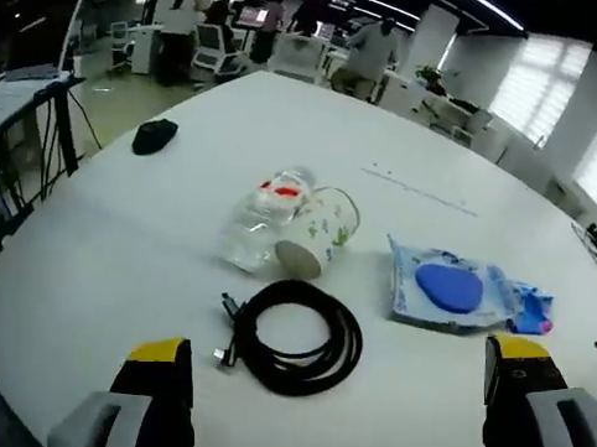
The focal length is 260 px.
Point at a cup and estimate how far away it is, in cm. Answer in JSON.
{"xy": [325, 222], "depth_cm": 25.2}
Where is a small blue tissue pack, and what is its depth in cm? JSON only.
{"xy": [446, 292], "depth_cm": 30.7}
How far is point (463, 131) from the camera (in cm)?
271.2
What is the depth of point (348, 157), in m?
0.519
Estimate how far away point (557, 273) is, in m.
0.515
